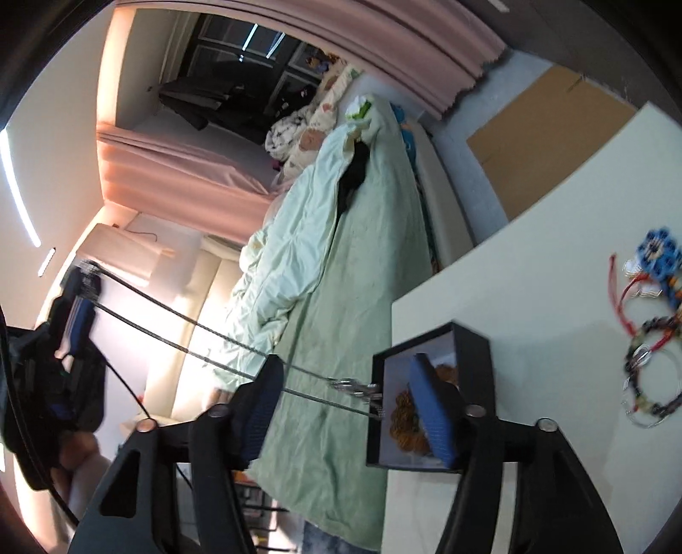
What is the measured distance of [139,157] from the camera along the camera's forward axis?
1.397m

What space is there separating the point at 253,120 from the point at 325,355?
7.040ft

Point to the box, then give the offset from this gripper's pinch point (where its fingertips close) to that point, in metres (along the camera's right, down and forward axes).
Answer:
[469,362], offset (0.091, 0.015, 0.046)

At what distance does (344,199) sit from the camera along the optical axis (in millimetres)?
710

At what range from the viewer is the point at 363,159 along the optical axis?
2.341 feet

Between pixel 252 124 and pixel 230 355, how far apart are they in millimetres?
1822

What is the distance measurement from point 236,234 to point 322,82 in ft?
5.316

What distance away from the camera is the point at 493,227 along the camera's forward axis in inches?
30.20

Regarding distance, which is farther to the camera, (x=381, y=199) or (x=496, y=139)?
(x=496, y=139)

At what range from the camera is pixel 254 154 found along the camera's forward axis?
2.057m

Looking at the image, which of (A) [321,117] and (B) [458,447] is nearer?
(B) [458,447]

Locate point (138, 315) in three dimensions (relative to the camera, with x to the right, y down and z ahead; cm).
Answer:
(-178.6, 19.6, 175.1)

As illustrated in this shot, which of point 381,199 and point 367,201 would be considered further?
point 367,201

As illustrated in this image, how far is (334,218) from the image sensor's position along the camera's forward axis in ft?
2.317

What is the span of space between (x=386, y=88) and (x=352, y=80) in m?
0.213

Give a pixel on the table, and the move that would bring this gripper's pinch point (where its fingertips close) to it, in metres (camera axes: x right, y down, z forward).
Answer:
[532, 298], offset (0.157, -0.032, 0.052)

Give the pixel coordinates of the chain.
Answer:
(230, 340)

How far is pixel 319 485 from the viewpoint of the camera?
341 millimetres

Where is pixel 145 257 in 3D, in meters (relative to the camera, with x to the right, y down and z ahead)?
(-1.824, -0.331, 1.888)

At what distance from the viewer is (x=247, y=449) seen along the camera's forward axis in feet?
0.226
